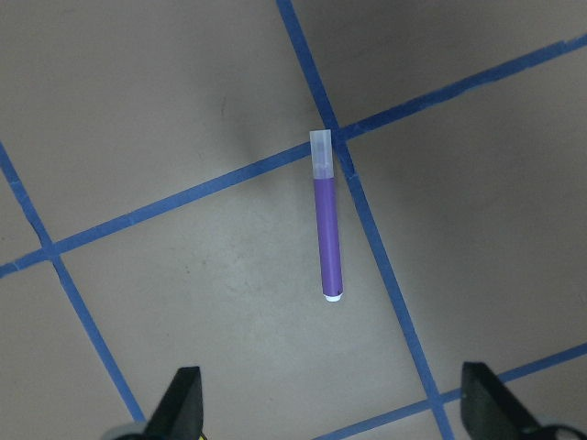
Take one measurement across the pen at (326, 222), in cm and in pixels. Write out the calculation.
Real size: about 13.1 cm
Opposite edges: (319, 130), (333, 301)
Size in the image = sqrt((333 - 319)^2 + (301 - 130)^2) = 172 px
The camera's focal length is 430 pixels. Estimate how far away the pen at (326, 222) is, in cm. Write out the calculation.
Depth = focal length * real size / size in the image = 430 * 13.1 / 172 = 32.8 cm
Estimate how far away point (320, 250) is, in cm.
32.9
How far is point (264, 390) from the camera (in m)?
0.362
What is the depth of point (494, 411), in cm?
12.0
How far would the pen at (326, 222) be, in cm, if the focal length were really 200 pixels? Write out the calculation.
Depth = focal length * real size / size in the image = 200 * 13.1 / 172 = 15.2 cm
